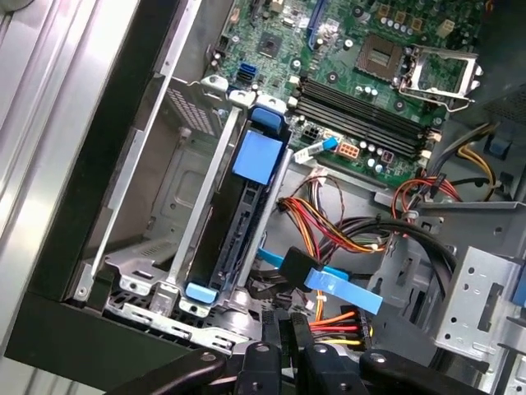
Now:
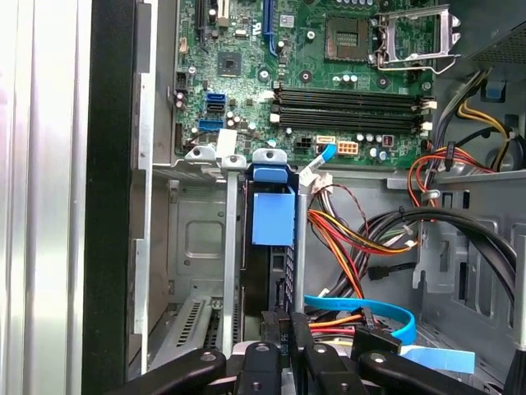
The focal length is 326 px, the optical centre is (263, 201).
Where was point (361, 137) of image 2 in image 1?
[364, 145]
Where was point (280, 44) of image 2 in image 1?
[319, 41]
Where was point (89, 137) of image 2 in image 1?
[129, 31]
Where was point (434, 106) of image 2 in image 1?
[438, 139]
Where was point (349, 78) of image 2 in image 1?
[370, 91]
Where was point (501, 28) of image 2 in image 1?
[513, 83]
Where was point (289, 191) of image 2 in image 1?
[279, 140]
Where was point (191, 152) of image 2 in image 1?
[208, 78]
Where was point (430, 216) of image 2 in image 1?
[401, 230]
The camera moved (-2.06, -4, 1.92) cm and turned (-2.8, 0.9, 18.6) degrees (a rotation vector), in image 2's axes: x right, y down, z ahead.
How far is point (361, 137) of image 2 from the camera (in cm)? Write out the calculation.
In image 1: (364, 145)
Lens distortion: small
With the camera's turn undone = (364, 145) rotated by (2.8, -0.9, -18.6) degrees = (334, 100)
Parallax in y = 100 − 137 = -37 px
Pixels from centre = 100 − 201 = -101 px
Depth = (focal length × move down − pixels from centre × move ahead) / parallax = (326 × (-4) − (-101) × 1.92) / (-37) = (-1304 − (-193.92)) / (-37) = -1110.08 / (-37) = 30.0 cm
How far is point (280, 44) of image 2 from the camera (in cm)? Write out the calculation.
In image 1: (319, 41)
Lens distortion: small
With the camera's turn undone = (319, 41) rotated by (2.8, -0.9, -18.6) degrees = (257, 12)
Parallax in y = 12 − 44 = -32 px
Pixels from centre = 12 − 201 = -189 px
Depth = (focal length × move down − pixels from centre × move ahead) / parallax = (326 × (-4) − (-189) × 1.92) / (-32) = (-1304 − (-362.88)) / (-32) = -941.12 / (-32) = 29.4 cm
